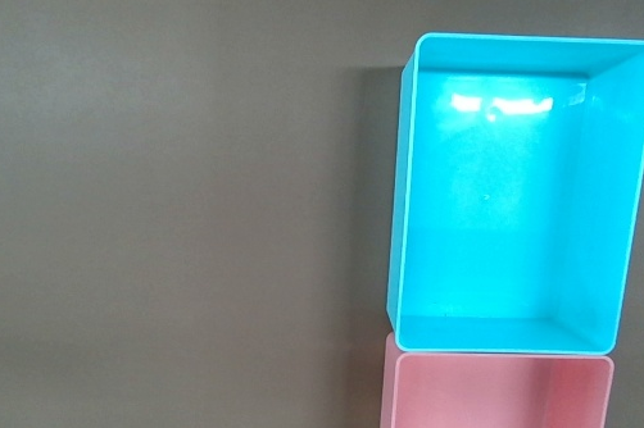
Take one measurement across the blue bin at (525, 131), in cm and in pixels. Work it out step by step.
Actual size ≈ 32.0 cm
Opposite edges: (513, 352), (533, 37)
Size in the image = √((533 - 513)² + (352 - 37)²) = 316 px
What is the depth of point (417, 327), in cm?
58.7
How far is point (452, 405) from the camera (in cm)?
64.7
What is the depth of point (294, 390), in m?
0.64
